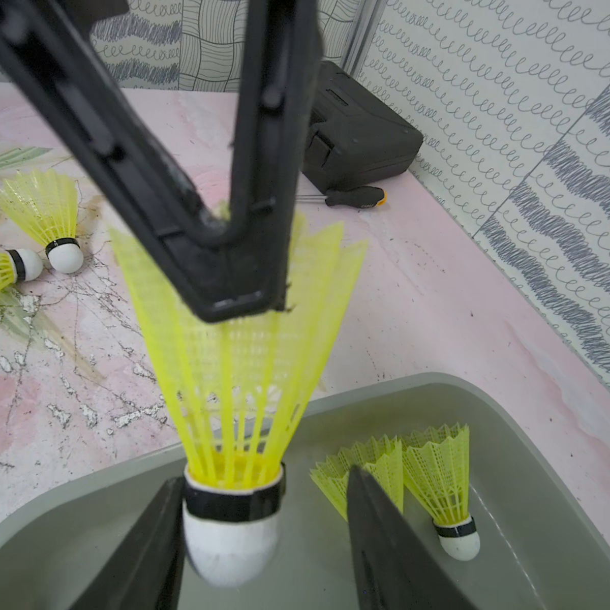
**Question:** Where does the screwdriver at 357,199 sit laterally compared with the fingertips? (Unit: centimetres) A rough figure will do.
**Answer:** 12 cm right

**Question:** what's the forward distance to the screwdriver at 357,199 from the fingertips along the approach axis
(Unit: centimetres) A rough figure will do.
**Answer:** 40 cm

